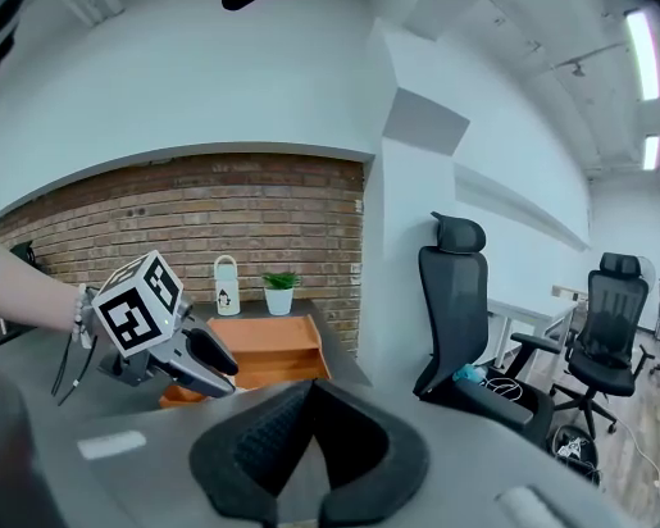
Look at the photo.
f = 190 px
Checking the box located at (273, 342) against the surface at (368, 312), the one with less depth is the box located at (273, 342).
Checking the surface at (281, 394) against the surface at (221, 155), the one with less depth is the surface at (281, 394).
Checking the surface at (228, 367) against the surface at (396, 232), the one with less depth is the surface at (228, 367).
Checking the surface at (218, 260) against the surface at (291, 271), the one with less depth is the surface at (218, 260).
